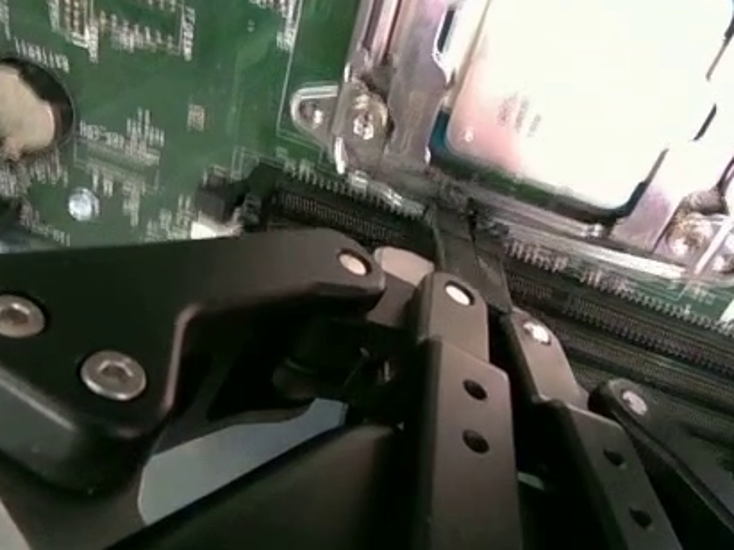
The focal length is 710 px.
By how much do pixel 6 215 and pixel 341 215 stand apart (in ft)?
0.303

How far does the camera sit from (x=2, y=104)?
164 millimetres

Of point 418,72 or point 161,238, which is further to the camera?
point 161,238

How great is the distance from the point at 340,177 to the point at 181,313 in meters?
0.080

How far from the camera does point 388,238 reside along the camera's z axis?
16.2cm

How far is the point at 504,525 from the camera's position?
0.070m

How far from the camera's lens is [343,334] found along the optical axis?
0.107 metres

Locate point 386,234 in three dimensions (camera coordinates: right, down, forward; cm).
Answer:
(0.5, -0.9, 16.2)

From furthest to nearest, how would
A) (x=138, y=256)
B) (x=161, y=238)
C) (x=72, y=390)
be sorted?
(x=161, y=238) → (x=138, y=256) → (x=72, y=390)

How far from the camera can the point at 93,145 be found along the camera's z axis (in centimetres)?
17.2

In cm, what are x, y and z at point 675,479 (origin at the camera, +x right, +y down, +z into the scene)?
(4.6, 3.0, 10.1)

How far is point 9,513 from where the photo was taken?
0.214 feet

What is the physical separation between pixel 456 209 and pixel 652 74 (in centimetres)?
4.8

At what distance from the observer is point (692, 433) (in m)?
0.172

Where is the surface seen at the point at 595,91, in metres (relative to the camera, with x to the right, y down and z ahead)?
(0.041, -0.033, 0.126)

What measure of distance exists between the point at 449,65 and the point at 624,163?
38 mm

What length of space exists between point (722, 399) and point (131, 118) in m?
0.153

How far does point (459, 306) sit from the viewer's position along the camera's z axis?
0.114m

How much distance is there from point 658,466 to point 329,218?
0.292ft

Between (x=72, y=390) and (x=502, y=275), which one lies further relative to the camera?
(x=502, y=275)

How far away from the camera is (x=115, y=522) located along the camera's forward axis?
0.069 metres

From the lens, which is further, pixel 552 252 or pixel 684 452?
pixel 552 252

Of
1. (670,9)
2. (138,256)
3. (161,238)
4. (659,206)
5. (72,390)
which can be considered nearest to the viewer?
(72,390)
